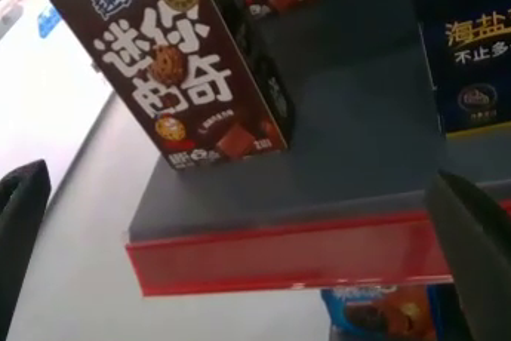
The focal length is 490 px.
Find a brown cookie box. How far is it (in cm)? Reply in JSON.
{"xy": [147, 3], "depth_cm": 25.3}
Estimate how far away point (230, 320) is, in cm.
130.2
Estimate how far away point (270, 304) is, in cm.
127.3
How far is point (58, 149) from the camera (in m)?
2.28
